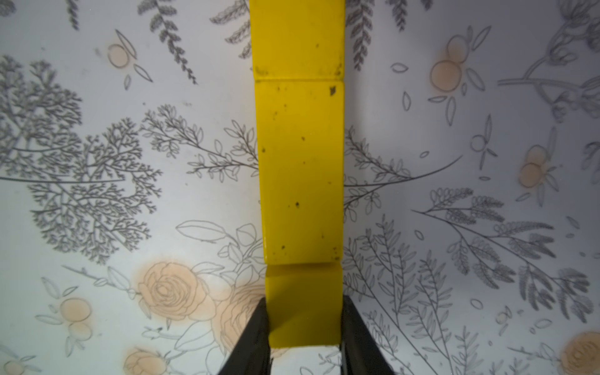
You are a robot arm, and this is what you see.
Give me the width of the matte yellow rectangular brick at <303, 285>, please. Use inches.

1.1

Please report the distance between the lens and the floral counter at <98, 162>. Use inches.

3.4

